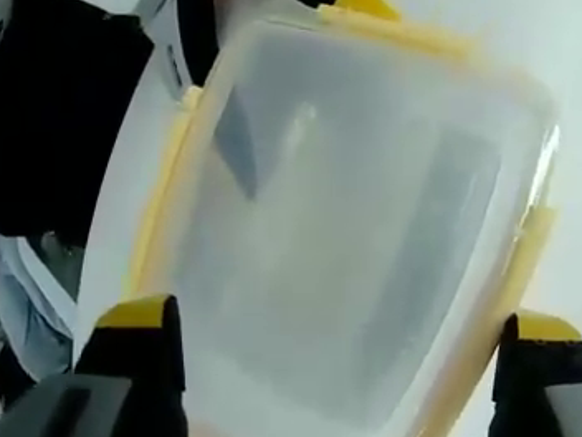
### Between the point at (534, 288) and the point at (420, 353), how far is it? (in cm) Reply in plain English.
Roughly 7.2 centimeters in a straight line.

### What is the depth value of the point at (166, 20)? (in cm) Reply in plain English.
Looks like 17.4 centimeters.

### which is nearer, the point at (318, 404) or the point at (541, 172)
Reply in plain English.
Should be the point at (541, 172).

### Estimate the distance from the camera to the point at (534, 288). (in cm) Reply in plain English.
It's 15.5 centimeters away.

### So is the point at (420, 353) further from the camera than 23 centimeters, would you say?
no

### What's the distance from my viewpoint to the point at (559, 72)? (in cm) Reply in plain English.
That's 14.7 centimeters.

